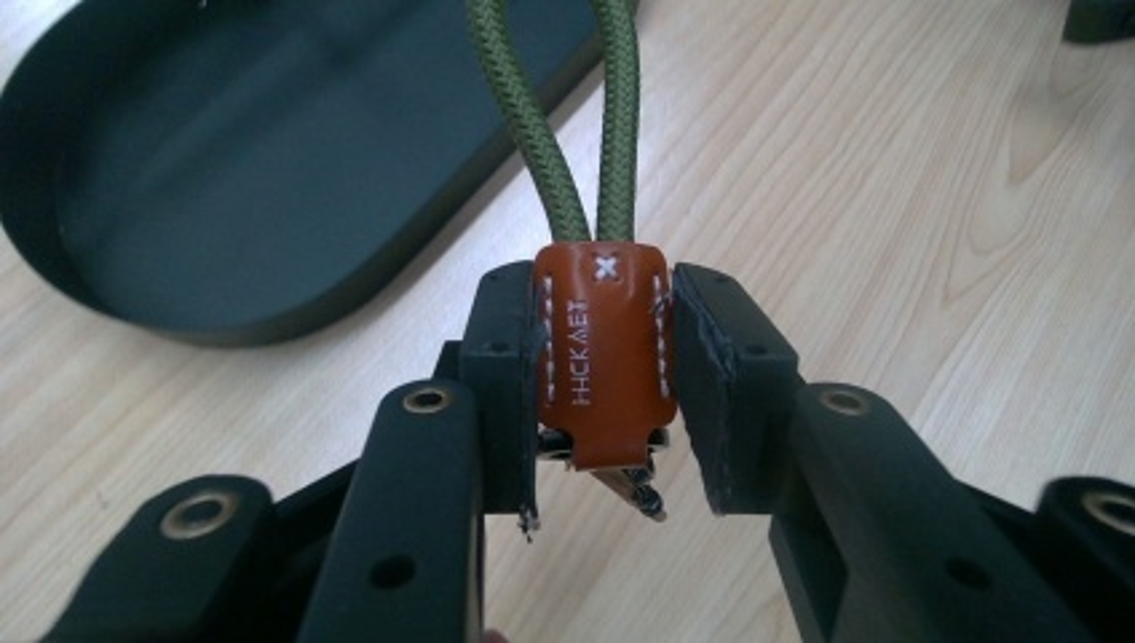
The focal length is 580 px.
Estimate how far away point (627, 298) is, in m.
0.098
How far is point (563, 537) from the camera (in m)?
0.209
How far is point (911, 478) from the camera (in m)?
0.062
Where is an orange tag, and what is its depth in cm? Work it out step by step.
Pixel: (603, 373)
Endpoints: (601, 241), (609, 466)
Span in the image = sqrt((609 - 601)^2 + (466 - 241)^2) = 225 px
True span ≈ 3.7 cm
Depth = focal length * true span / span in the image = 580 * 3.7 / 225 = 9.5 cm
